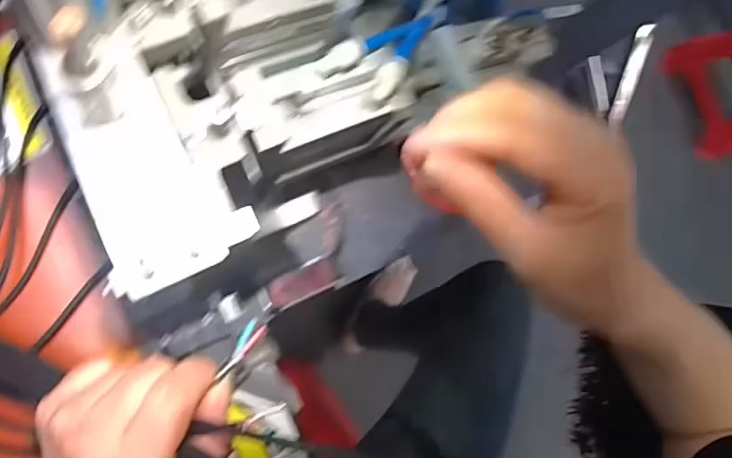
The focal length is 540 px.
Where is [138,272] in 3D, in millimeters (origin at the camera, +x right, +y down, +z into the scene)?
(-87, 15, 193)

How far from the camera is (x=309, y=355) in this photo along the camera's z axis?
41.34 inches

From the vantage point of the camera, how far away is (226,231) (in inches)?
8.18

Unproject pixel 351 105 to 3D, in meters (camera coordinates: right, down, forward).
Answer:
(-0.007, -0.065, 0.280)

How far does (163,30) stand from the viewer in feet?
0.809

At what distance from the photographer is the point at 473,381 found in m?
0.595

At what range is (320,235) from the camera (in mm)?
432

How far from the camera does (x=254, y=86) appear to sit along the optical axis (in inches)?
9.73

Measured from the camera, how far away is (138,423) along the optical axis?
176 mm

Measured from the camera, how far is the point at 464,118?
191mm

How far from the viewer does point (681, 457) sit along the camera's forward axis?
0.941 ft

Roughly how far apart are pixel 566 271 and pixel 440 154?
66mm

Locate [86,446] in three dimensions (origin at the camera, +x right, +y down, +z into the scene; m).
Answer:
(-0.102, 0.079, 0.168)
